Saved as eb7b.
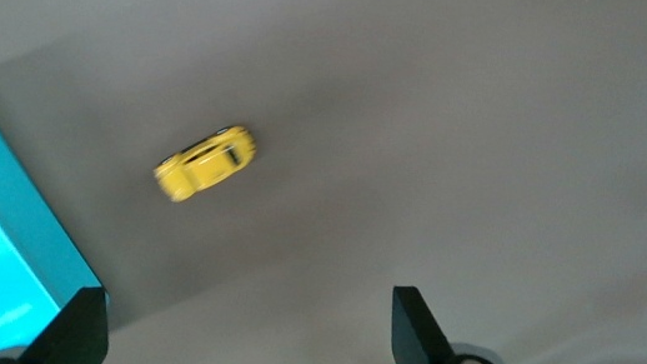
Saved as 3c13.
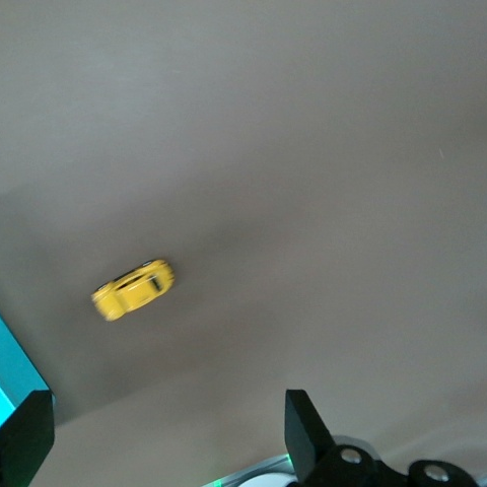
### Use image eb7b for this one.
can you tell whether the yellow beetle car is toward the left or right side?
left

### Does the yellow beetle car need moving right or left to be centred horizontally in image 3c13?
right

